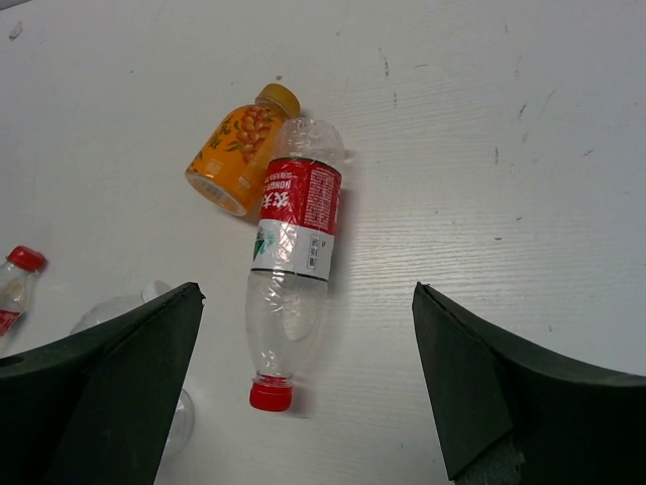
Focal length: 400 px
Which way — left or right — should the gripper slide to avoid the orange bottle at (239, 151)?

Right

Using the orange bottle at (239, 151) as the anchor, which vertical direction in the image is the red-label bottle at (292, 257)? Answer up or down.

Down

what side of the gripper is the red-label bottle at (292, 257) on, horizontally speaking, in this image?

Left

i'm wondering: would 0.2 m forward leave the fingertips short of the red-label bottle at (292, 257)?

No

